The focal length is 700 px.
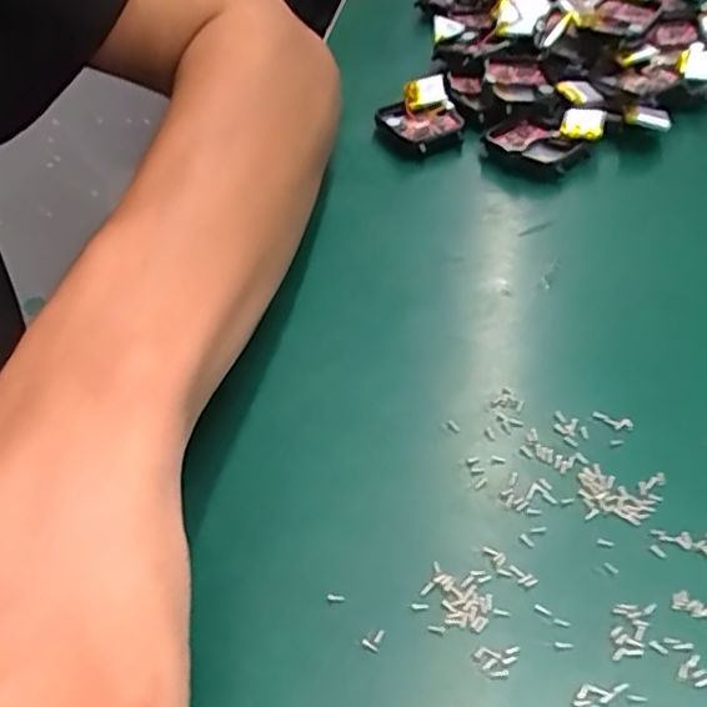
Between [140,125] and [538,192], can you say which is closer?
[538,192]

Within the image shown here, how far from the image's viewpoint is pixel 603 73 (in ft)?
1.204

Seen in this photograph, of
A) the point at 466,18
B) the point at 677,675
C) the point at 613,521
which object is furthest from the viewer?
the point at 466,18

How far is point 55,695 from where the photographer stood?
0.112 meters

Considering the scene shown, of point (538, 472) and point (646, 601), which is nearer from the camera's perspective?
point (646, 601)

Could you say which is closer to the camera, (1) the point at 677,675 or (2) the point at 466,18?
(1) the point at 677,675

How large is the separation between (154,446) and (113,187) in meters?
1.702

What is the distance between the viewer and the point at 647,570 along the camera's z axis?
199 millimetres

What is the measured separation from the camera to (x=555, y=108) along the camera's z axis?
1.148ft

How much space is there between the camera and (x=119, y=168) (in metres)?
1.737

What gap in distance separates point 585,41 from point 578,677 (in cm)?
32.1

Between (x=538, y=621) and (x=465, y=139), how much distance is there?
0.805 ft

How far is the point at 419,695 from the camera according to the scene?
0.180 m

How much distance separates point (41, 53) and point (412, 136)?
0.171 metres

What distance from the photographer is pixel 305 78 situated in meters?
0.299

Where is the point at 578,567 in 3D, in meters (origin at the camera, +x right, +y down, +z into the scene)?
(0.065, 0.062, 0.201)

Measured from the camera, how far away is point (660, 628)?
0.187 metres

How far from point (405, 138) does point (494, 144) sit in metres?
0.045

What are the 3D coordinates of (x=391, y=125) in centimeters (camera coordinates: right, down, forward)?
(2.0, -12.0, 36.7)

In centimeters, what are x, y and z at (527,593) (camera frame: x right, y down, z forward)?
(4.9, 6.8, 19.7)

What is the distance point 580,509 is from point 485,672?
0.059m

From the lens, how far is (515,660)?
184 mm

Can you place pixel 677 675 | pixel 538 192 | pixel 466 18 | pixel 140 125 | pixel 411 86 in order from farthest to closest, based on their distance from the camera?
1. pixel 140 125
2. pixel 466 18
3. pixel 411 86
4. pixel 538 192
5. pixel 677 675
